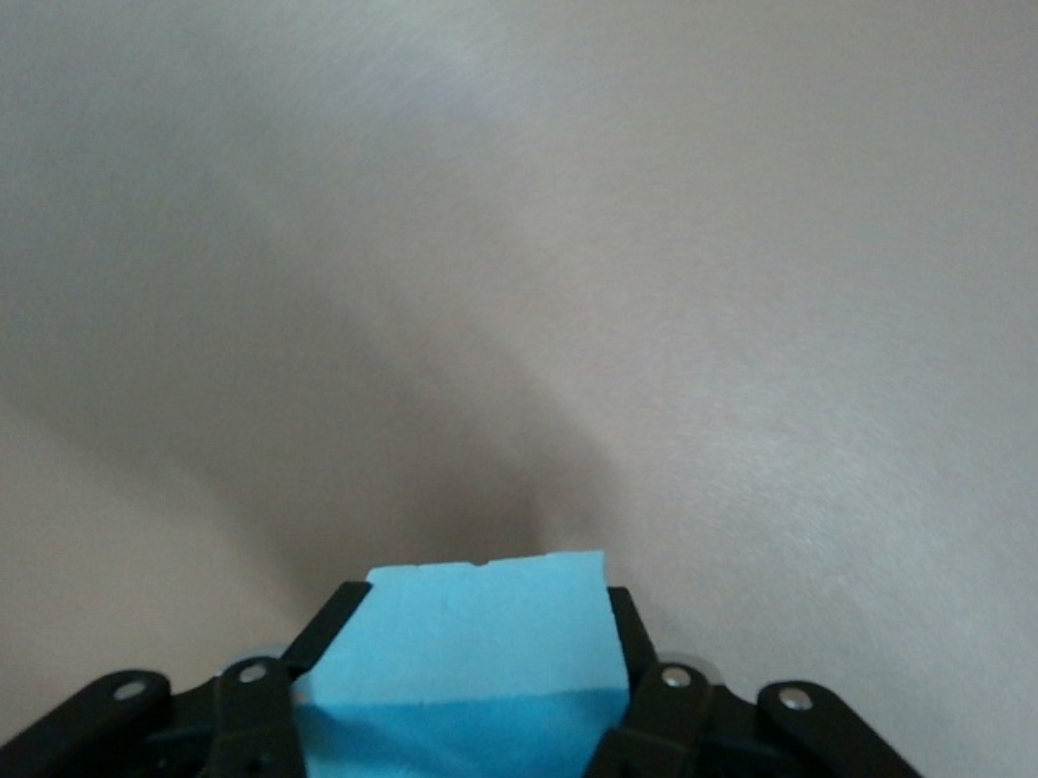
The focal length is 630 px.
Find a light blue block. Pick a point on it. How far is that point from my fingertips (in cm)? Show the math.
Where the fingertips would meet: pixel (484, 633), depth ≈ 16.4 cm
Light blue block: pixel (474, 671), depth ≈ 11.3 cm
Ahead = object depth - fingertip depth = 11.3 - 16.4 = -5.1 cm
Right of the fingertips ≈ 0.1 cm
Down from the fingertips ≈ -1.3 cm
Distance = √(ahead² + right² + down²) = √((-5.1)² + 0.1² + (-1.3)²) = 5.3 cm
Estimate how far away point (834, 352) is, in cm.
17.5
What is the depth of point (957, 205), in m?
0.168
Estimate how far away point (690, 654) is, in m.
0.191
